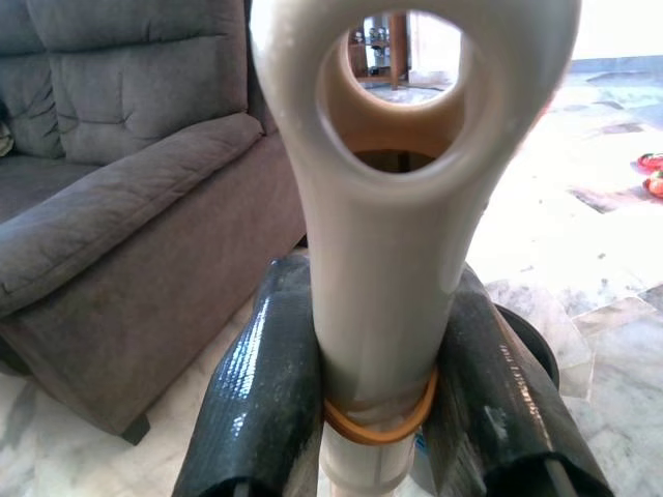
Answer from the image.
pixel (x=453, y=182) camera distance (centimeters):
6
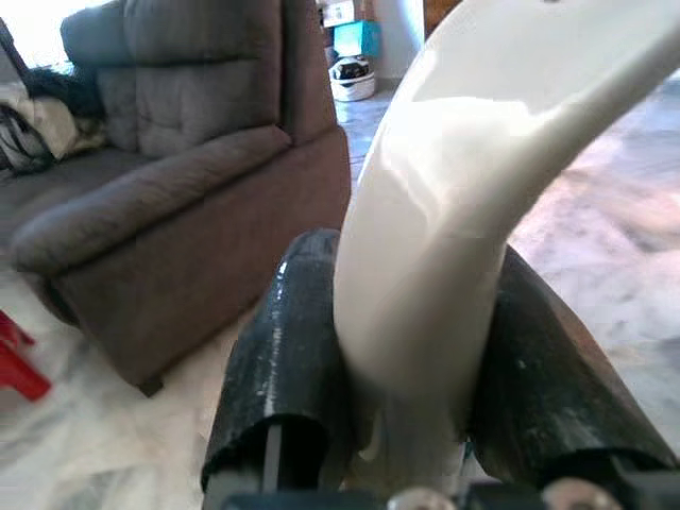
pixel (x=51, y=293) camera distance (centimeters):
101
